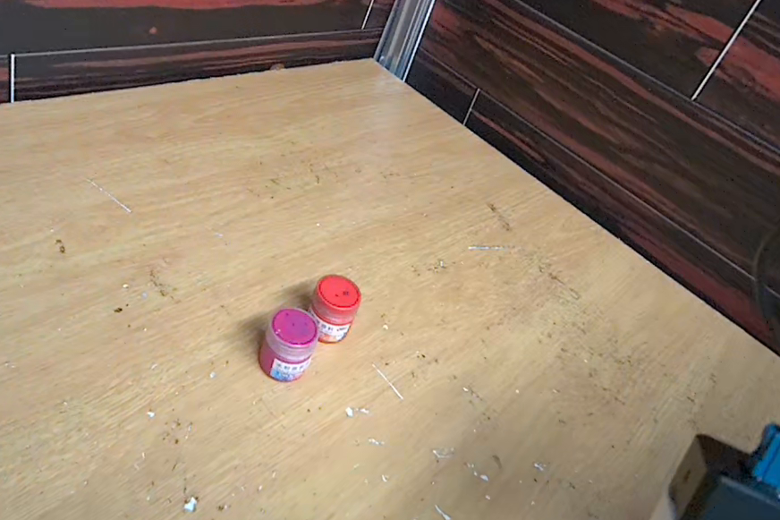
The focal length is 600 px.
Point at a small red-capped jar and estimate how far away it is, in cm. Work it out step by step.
Position in the image: (334, 295)
Opposite edges: (328, 342), (341, 276)
Apparent size = √((341 - 328)² + (342 - 276)²) = 67 px
Physical size ≈ 4.4 cm
Distance from the camera = focal length × physical size / apparent size = 600 × 4.4 / 67 = 39.4 cm
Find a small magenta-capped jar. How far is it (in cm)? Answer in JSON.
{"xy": [292, 333], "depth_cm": 37.5}
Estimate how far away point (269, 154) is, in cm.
58.4
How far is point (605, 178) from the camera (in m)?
0.688
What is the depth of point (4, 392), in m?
0.329
